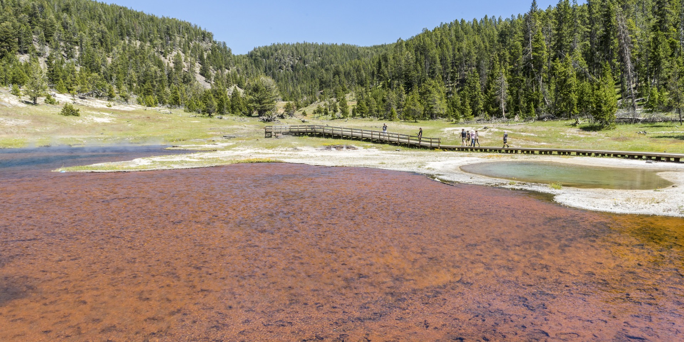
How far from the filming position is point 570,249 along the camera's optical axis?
1020 centimetres

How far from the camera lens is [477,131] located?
171 ft

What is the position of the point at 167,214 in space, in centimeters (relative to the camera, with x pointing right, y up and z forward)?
(-708, -175, 1430)

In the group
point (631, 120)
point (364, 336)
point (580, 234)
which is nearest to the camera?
point (364, 336)

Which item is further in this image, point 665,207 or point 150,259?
point 665,207

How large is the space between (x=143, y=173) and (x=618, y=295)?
2646 cm

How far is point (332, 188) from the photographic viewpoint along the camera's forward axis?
1986 cm

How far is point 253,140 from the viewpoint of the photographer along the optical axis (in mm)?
54625

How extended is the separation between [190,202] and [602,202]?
726 inches

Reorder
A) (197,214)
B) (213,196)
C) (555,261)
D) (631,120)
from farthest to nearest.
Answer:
(631,120), (213,196), (197,214), (555,261)

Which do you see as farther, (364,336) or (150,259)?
(150,259)

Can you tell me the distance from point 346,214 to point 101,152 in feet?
130

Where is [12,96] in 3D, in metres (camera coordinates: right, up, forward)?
(-69.24, 15.69, 74.19)

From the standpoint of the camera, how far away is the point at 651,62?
227 ft

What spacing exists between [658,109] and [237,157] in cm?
5916

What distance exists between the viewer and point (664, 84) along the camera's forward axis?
65125 millimetres

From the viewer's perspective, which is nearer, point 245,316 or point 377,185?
point 245,316

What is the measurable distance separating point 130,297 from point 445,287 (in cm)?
678

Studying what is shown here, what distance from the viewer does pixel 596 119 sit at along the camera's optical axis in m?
48.3

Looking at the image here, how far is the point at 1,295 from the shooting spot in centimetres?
741

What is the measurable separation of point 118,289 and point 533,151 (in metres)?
40.7

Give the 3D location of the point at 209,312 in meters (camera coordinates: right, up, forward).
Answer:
(-2.57, -2.74, 6.84)

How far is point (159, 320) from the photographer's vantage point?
21.3 feet
